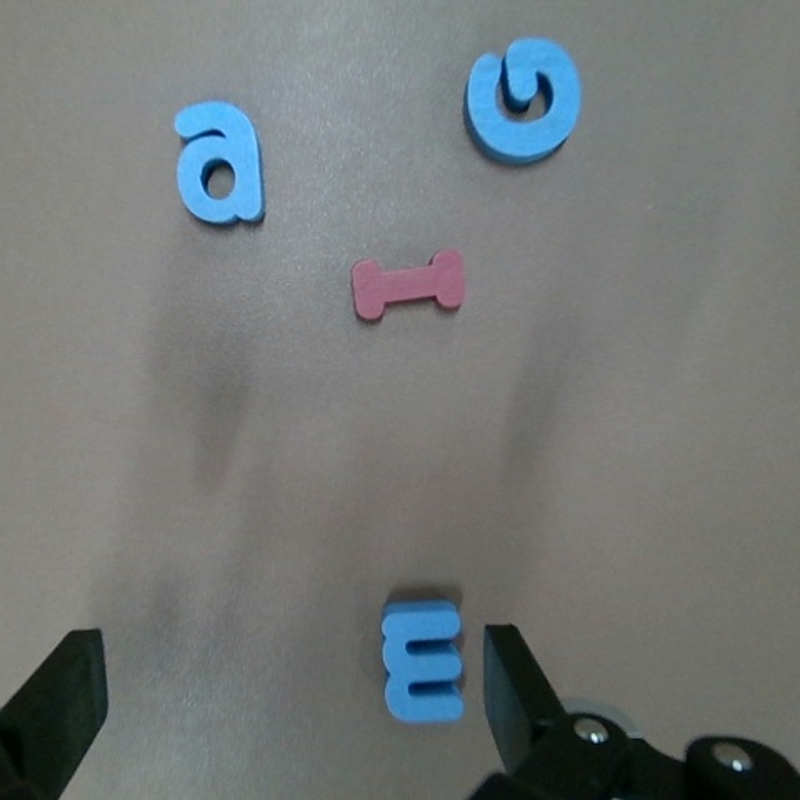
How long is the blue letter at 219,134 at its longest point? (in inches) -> 1.3
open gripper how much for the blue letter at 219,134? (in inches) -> 0.9
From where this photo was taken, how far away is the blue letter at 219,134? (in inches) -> 7.2
